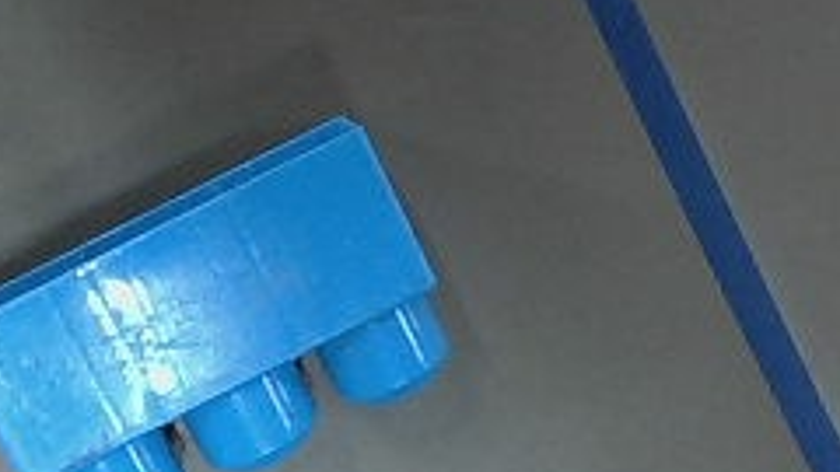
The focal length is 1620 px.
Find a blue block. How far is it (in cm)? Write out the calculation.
Position in the image: (183, 316)
Opposite edges: (2, 443), (414, 234)
Size in the image = √((414 − 2)² + (443 − 234)²) = 462 px
Physical size ≈ 9.2 cm
Depth = focal length × physical size ÷ size in the image = 1620 × 9.2 ÷ 462 = 32.3 cm
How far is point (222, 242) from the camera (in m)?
0.325
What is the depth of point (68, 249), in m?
0.351
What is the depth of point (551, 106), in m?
0.362
